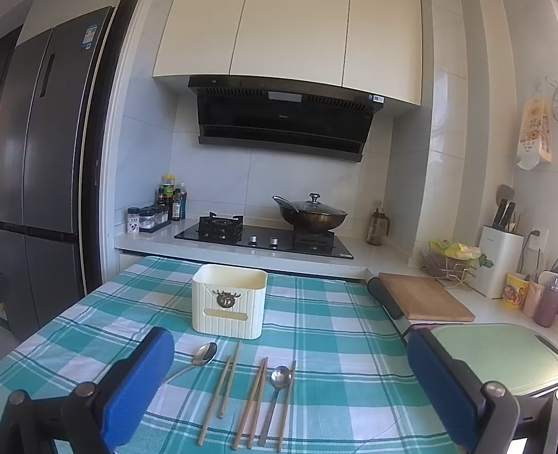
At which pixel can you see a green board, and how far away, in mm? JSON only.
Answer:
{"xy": [501, 352], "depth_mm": 432}

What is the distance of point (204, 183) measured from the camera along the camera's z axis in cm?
158.1

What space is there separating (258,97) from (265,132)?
0.629 feet

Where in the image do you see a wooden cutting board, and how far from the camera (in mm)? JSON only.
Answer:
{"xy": [425, 299], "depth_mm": 707}

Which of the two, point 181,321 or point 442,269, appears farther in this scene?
point 442,269

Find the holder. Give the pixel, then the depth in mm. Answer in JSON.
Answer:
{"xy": [228, 300], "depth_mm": 576}

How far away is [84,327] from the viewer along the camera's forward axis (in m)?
0.505

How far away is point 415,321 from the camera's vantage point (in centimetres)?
60.3

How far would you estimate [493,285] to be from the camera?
2.561 feet

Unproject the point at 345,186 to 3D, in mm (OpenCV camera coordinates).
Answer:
(374, -233, 1571)

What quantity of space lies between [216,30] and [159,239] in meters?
0.993

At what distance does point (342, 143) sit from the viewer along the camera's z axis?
1.417 m

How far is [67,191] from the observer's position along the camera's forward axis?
955 millimetres

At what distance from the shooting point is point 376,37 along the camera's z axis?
3.478 feet

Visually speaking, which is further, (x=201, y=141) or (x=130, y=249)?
(x=201, y=141)

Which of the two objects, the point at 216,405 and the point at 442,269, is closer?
the point at 216,405

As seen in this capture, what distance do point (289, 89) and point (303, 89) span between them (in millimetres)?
60

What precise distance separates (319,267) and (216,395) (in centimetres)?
69.8

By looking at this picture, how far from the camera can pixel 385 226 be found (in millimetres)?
1432

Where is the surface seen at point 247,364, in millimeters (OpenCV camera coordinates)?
(-63, 269, 508)
